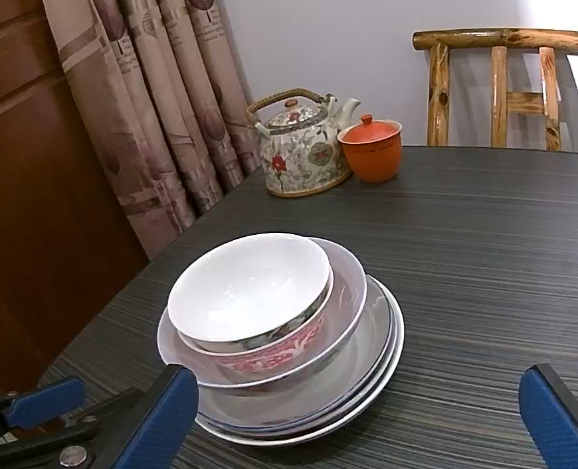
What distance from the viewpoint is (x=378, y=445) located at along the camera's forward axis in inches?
9.42

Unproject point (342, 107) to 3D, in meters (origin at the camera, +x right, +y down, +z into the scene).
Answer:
(0.076, -0.190, 0.586)

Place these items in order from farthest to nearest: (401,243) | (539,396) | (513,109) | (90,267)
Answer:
(90,267)
(513,109)
(401,243)
(539,396)

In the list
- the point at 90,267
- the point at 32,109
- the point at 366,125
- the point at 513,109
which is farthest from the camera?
the point at 90,267

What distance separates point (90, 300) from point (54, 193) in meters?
0.291

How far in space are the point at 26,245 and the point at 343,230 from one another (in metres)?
0.770

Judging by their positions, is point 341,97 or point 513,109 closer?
point 513,109

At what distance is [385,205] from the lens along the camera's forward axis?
0.495 meters

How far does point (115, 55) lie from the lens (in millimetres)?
764

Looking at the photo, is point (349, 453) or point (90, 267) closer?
point (349, 453)

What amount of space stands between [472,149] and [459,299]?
33.2cm

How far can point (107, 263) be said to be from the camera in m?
1.002

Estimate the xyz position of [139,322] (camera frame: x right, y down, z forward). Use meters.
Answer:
(-0.173, 0.097, 0.434)

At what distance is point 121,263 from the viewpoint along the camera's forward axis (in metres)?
1.036

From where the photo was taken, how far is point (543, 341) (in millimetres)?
258

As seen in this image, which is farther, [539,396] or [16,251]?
[16,251]

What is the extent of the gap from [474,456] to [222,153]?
0.928 m

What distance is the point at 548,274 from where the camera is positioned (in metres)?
0.314

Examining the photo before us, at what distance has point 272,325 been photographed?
226 millimetres

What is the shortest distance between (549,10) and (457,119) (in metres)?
0.298

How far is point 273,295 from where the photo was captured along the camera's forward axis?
0.879 ft

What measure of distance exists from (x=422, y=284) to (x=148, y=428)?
31.6 centimetres

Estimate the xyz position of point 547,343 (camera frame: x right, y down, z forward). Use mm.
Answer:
(194, 83, 256)
